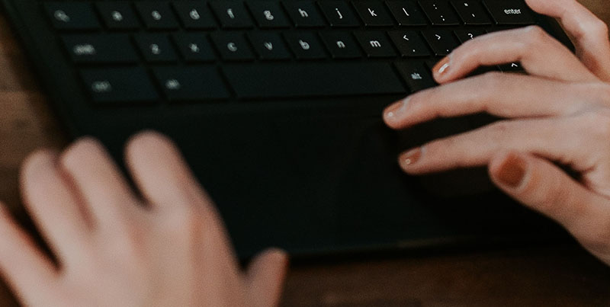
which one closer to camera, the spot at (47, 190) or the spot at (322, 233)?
The spot at (47, 190).
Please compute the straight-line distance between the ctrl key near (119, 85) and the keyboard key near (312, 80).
104 mm.
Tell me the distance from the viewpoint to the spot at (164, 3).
523 mm.
